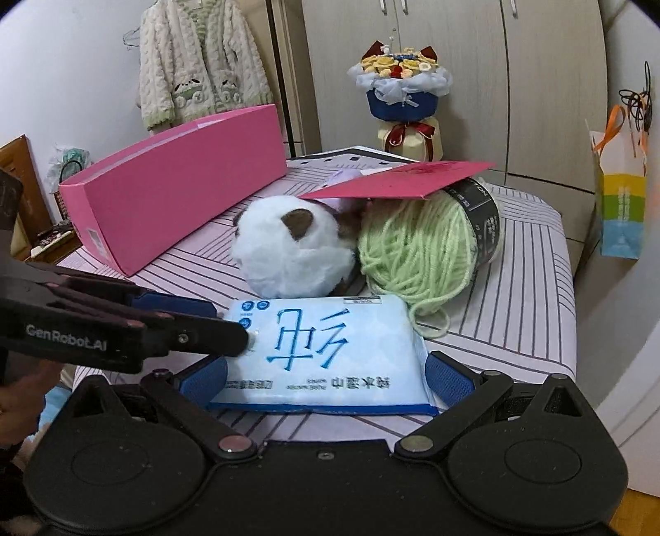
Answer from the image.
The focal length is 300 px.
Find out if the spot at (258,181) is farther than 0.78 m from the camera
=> No
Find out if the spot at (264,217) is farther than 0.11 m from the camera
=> Yes
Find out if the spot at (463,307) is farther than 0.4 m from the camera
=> No
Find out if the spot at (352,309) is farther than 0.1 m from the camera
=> Yes
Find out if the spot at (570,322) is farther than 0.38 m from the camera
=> No
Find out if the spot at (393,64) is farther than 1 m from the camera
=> No
